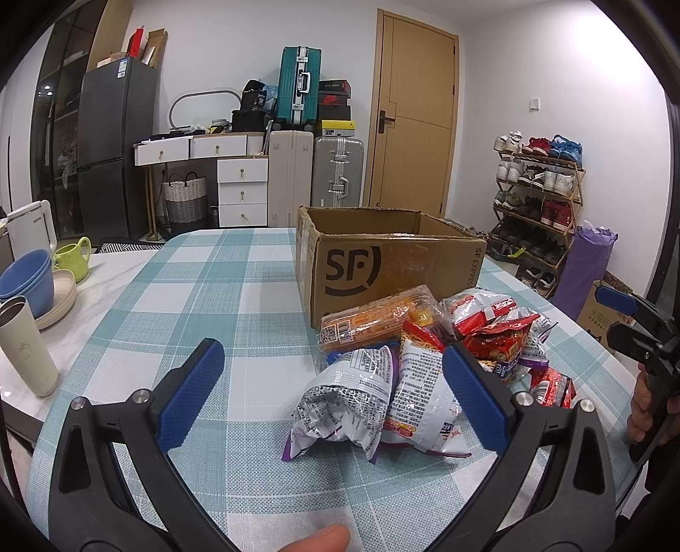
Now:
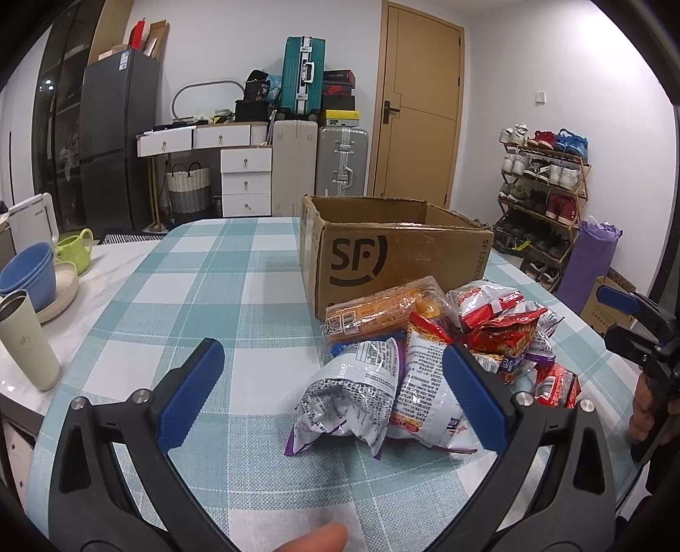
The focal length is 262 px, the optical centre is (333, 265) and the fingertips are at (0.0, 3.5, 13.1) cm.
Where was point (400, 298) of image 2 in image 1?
[394, 307]
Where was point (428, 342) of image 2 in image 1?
[421, 349]
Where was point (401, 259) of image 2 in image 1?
[394, 269]
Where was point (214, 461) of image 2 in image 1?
[213, 466]
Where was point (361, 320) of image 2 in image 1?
[355, 329]
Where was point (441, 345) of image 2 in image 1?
[434, 352]
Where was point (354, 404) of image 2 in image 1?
[349, 410]
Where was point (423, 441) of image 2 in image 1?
[417, 445]
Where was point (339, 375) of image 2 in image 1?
[333, 382]
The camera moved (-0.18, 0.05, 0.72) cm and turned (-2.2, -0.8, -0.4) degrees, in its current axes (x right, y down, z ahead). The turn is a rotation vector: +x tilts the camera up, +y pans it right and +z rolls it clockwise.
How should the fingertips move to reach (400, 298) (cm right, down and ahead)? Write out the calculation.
In image 1: (394, 307)
Lens distortion: small
With the camera's turn undone = (394, 307) rotated by (2.2, 0.8, 0.4) degrees = (397, 297)
Disparity in x = 397 − 400 = -3 px, too small to triangulate
Estimated depth ≈ 27.8 cm
Right of the camera ≈ 7.3 cm
Down from the camera ≈ 3.7 cm
Offset = (right, down, depth) − fingertips = (7.3, 3.7, 27.8) − (0.0, 3.5, 13.1) = (7.3, 0.2, 14.7) cm
Would closing now pinch that exact spot? no
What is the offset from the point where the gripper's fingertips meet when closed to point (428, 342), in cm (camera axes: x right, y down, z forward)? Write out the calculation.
In image 1: (421, 349)
Lens distortion: small
With the camera's turn undone = (421, 349) rotated by (2.2, 0.8, 0.4) degrees = (423, 339)
Disparity in x = 423 − 428 = -5 px, too small to triangulate
Estimated depth ≈ 21.3 cm
Right of the camera ≈ 8.3 cm
Down from the camera ≈ 6.8 cm
Offset = (right, down, depth) − fingertips = (8.3, 6.8, 21.3) − (0.0, 3.5, 13.1) = (8.3, 3.3, 8.2) cm
Would closing now pinch that exact spot? no
